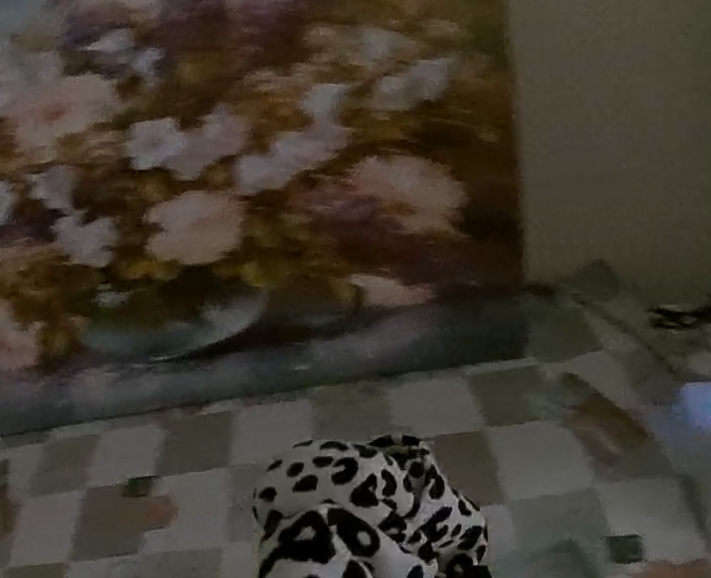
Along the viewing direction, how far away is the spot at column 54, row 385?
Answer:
0.451 m
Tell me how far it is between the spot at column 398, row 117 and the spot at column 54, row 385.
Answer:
0.350 m
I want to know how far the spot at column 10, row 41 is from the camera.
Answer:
0.361 m
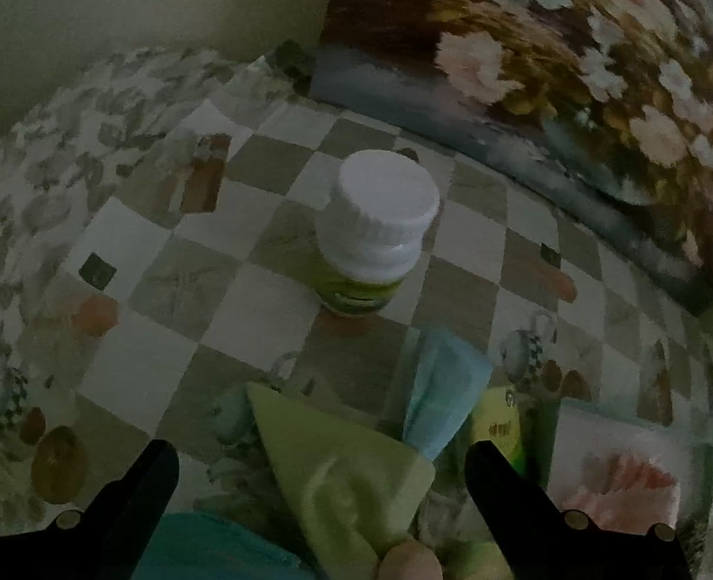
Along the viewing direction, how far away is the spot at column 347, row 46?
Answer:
0.300 m
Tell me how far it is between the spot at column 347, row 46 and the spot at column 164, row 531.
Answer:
0.392 m
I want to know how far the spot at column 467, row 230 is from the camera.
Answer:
0.295 m
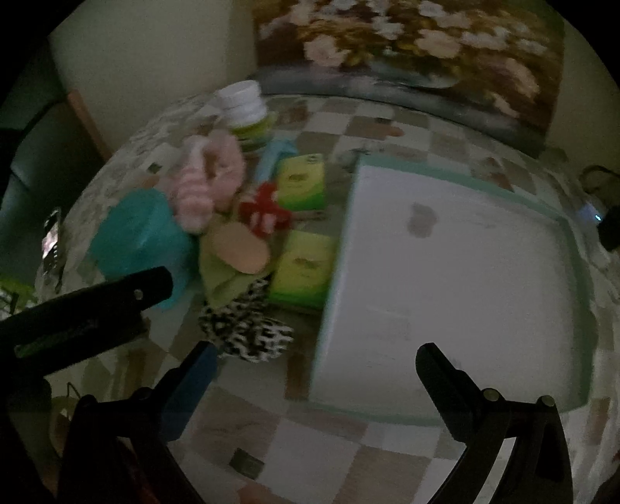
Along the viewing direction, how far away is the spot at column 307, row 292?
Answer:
0.170 m
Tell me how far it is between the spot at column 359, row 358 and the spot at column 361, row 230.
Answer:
0.111 m
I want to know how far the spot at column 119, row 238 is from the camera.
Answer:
0.135 m
